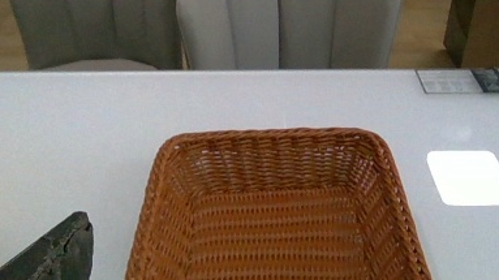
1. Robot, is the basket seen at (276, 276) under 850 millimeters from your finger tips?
Yep
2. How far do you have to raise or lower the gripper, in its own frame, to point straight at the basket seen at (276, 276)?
302 millimeters down
